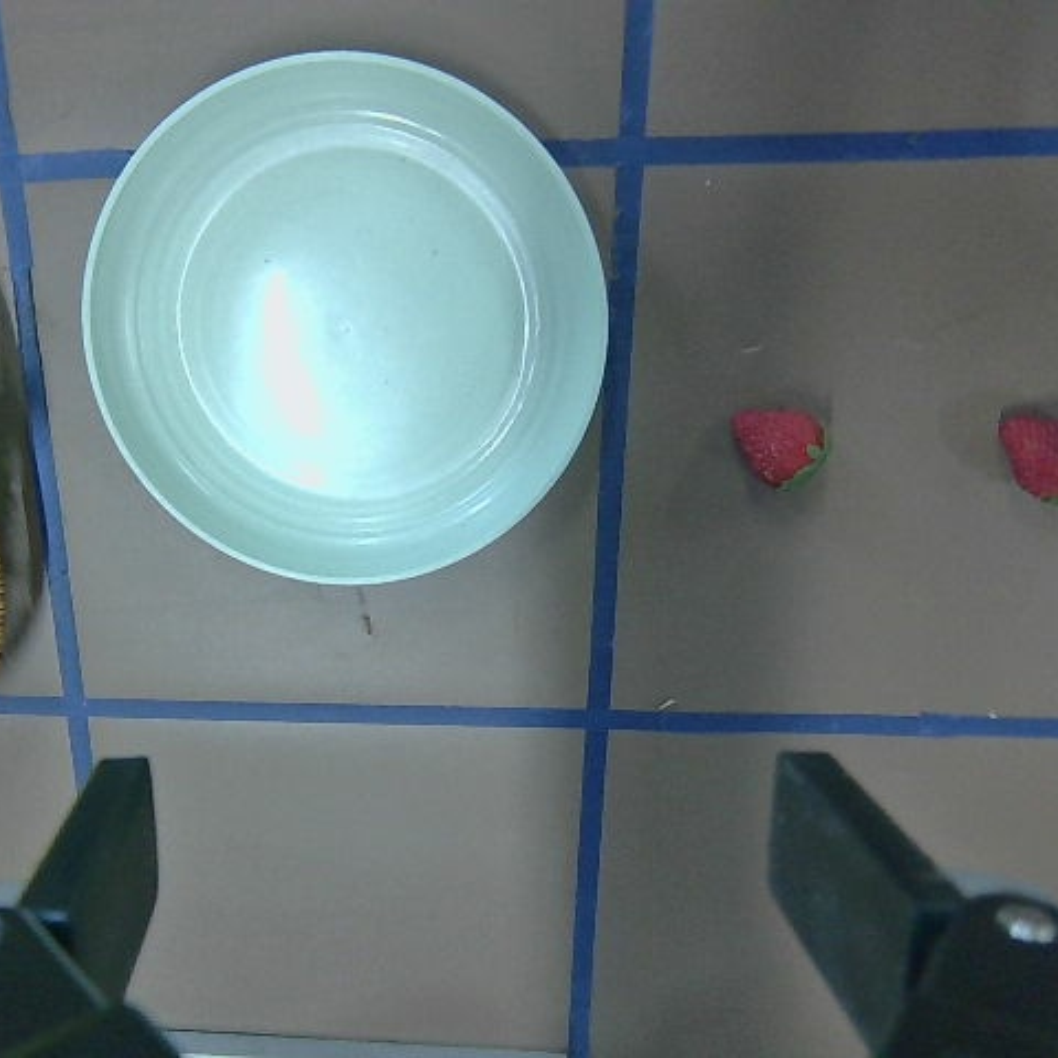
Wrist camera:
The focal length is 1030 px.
Suppose the red strawberry located at (779,441) and the plate located at (342,287) traded containers that were each made to measure. Which would end up with spare room, the plate located at (342,287) or the red strawberry located at (779,441)?

the red strawberry

Suppose the red strawberry located at (779,441) gets the label 'smaller item' and the plate located at (342,287) gets 'larger item'. Is that labeling mistaken?

no

Measuring x from the photo's centre, increasing to the right, is the red strawberry located at (779,441)'s horizontal error negative or positive?

positive

